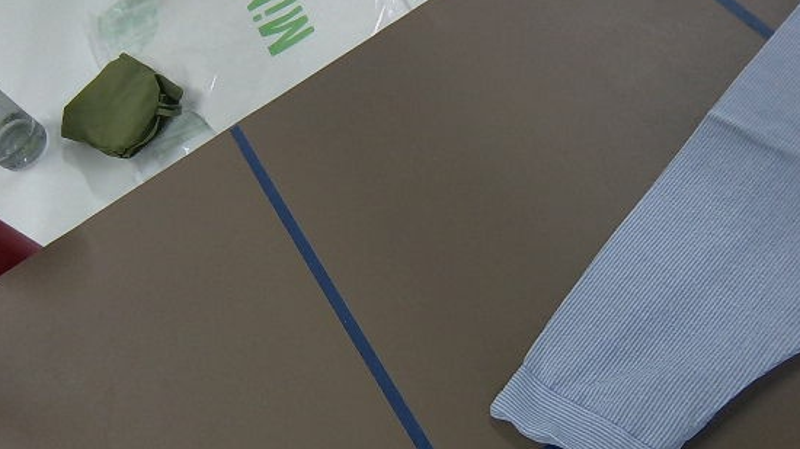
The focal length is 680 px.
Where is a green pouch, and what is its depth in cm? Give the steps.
Location: (117, 114)
Edge pixels: (89, 143), (158, 74)
Apparent span = sqrt((158 - 89)^2 + (143 - 74)^2) = 98 px
True span ≈ 10.7 cm
Distance from the camera = focal length * true span / apparent span = 680 * 10.7 / 98 = 74.2 cm
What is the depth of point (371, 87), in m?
0.60
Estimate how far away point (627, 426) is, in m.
0.43
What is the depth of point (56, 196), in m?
0.77
